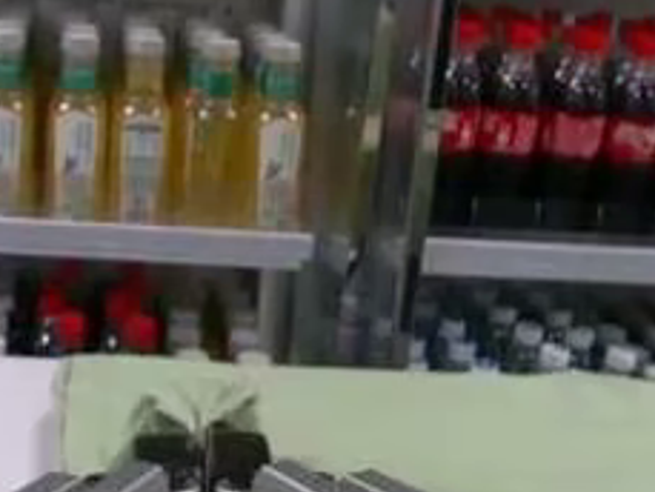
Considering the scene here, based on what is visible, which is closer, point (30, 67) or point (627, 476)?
point (627, 476)

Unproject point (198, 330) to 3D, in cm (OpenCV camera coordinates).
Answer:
(-15.7, 10.1, 113.1)

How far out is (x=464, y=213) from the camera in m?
1.092

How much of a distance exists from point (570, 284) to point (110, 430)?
1.083m

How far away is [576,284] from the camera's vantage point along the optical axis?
1.394m

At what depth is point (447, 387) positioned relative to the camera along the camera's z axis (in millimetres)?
495

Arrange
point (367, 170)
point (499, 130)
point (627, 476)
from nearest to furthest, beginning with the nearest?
1. point (627, 476)
2. point (367, 170)
3. point (499, 130)

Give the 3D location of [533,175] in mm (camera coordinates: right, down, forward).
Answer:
(220, -79, 1109)

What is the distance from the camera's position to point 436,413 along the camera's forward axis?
46.5 centimetres

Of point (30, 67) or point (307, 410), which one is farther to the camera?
point (30, 67)

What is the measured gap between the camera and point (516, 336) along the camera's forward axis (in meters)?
1.197

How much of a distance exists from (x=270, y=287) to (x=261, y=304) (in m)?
0.031

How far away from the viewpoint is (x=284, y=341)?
122.3 cm

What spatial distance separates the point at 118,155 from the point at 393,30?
303mm

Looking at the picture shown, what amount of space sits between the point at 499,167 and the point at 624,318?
400 mm

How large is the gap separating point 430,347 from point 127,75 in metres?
0.519

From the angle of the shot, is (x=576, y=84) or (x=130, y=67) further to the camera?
(x=576, y=84)

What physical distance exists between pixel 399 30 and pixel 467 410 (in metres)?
0.495

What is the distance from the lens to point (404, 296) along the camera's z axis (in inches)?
37.28

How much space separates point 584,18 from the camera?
125.8cm

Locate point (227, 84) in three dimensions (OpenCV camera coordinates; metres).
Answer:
(-0.107, -0.169, 0.984)

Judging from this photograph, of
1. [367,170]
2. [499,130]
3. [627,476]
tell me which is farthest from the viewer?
[499,130]

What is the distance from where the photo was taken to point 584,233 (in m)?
1.133
